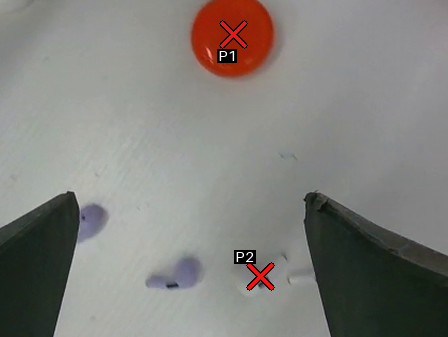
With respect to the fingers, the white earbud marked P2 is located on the right.
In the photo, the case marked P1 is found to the right of the gripper.
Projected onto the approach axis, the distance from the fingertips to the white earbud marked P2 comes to 1.6 centimeters.
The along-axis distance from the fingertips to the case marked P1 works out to 12.1 centimeters.
